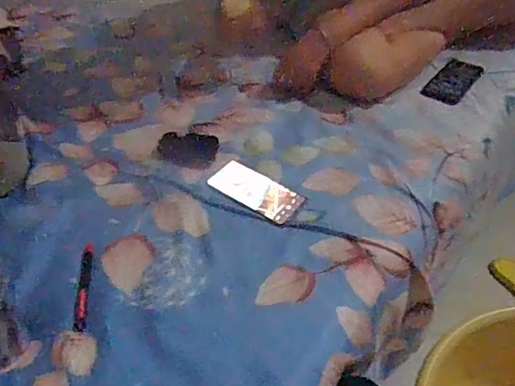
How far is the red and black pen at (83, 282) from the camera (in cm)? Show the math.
Opposite edges: (88, 245), (78, 332)
True size across the view: about 12.4 cm
Size in pixels = sqrt((88 - 78)^2 + (332 - 245)^2) = 88 px
Focal length: about 480 px
Distance from the camera = focal length * true size / size in pixels = 480 * 12.4 / 88 = 67.6 cm
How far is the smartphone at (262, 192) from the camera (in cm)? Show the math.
Opposite edges: (217, 171), (294, 213)
True size across the view: about 14.9 cm
Size in pixels = sqrt((294 - 217)^2 + (213 - 171)^2) = 88 px
Distance from the camera = focal length * true size / size in pixels = 480 * 14.9 / 88 = 81.3 cm
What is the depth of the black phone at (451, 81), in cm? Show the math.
Opposite edges: (420, 92), (483, 69)
True size across the view: about 14.4 cm
Size in pixels = sqrt((483 - 420)^2 + (92 - 69)^2) = 67 px
Distance from the camera = focal length * true size / size in pixels = 480 * 14.4 / 67 = 103.2 cm
